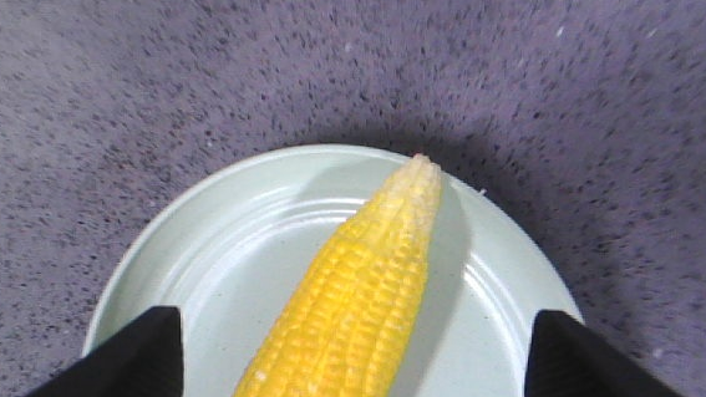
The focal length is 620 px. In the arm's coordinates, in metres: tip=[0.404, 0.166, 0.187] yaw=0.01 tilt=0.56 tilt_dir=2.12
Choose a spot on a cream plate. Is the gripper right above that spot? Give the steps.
Cream plate: pixel (225, 255)
Where the gripper would land: (447, 314)
Error right in the picture ≈ -0.089 m
Error up in the picture ≈ 0.020 m
Picture right, in the arm's axes = (cos(yaw), sin(yaw)) = (cos(0.01), sin(0.01)) = (1.000, 0.010)
Picture up, in the arm's axes = (-sin(yaw), cos(yaw)) = (-0.010, 1.000)
Move = error right × picture right + error up × picture up = -0.089 × (1.000, 0.010) + 0.020 × (-0.010, 1.000) = (-0.089, 0.019) m
Target = tip + move = (0.404, 0.166) + (-0.089, 0.019) = (0.315, 0.185) m
Distance to move = √((-0.089)² + 0.019²) = 0.091 m
Lined up (within 0.02 m)? 0.091 ≥ 0.02, so no
